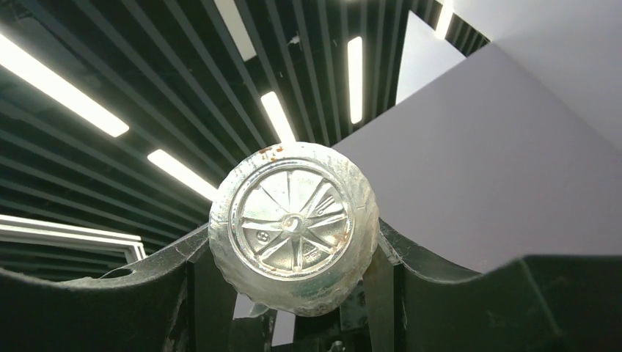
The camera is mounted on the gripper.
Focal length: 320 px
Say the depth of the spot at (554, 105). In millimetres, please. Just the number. 688
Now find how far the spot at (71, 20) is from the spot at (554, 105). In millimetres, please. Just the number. 2016
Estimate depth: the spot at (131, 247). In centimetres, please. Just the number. 73.5
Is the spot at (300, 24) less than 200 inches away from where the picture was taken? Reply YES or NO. YES
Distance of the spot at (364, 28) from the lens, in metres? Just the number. 2.516
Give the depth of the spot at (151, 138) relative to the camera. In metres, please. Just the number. 2.292
